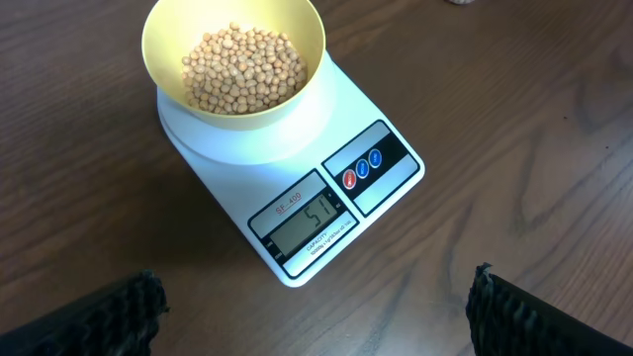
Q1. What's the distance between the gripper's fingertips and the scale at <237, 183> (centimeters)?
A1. Distance is 16.2 centimeters.

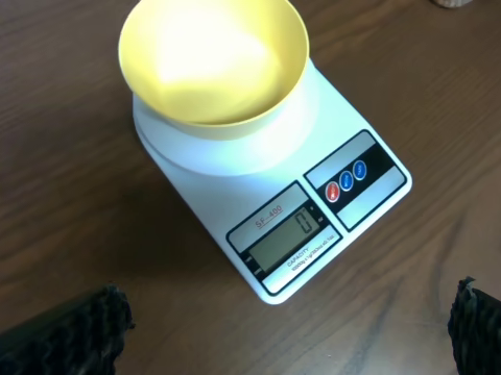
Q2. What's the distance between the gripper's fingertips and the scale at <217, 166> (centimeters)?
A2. Distance is 16.3 centimeters.

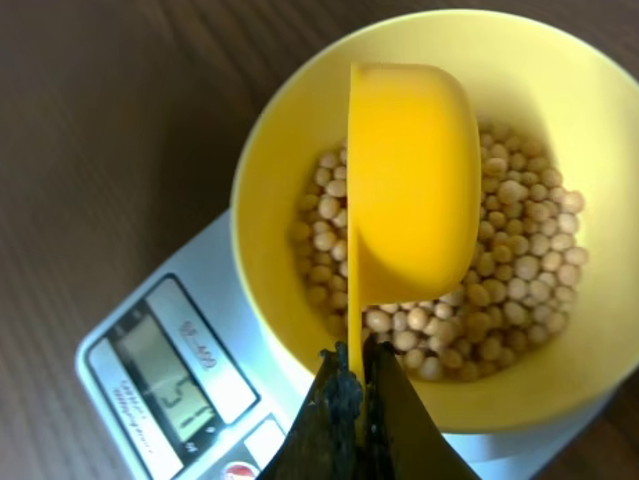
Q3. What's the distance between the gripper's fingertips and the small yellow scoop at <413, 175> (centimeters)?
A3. Distance is 4.8 centimeters.

